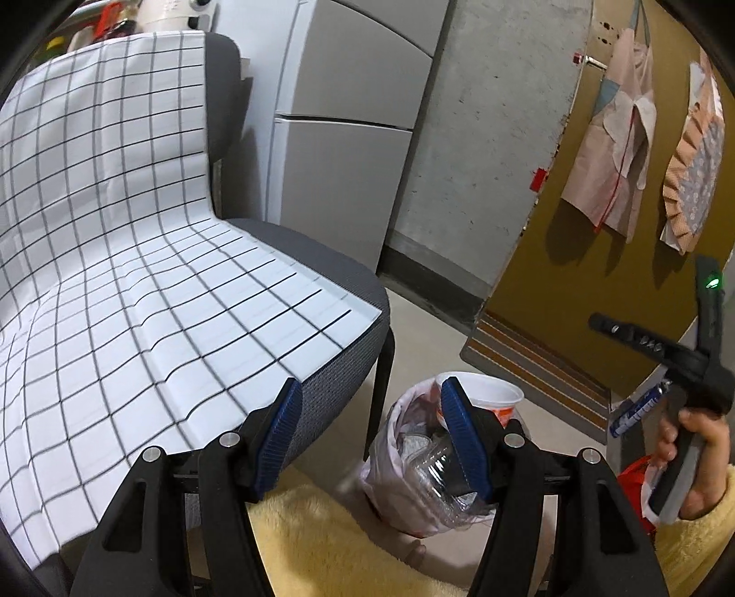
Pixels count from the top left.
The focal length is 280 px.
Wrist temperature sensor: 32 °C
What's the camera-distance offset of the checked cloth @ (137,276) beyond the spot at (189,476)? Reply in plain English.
Close to 18.8 cm.
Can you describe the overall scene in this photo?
This is an indoor room with a chair draped in a white cloth with dark grid lines, standing near a pale refrigerator and a bare grey wall. A bag of rubbish sits on the floor, and two aprons hang on a brownish door at the right. Gripper jaws show at the bottom, and a hand holds a similar black device at the right.
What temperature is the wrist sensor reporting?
The wrist sensor is reporting 32 °C.
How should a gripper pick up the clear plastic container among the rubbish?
Gently by its rim, without crushing it.
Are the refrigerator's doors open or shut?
The refrigerator's doors are shut.
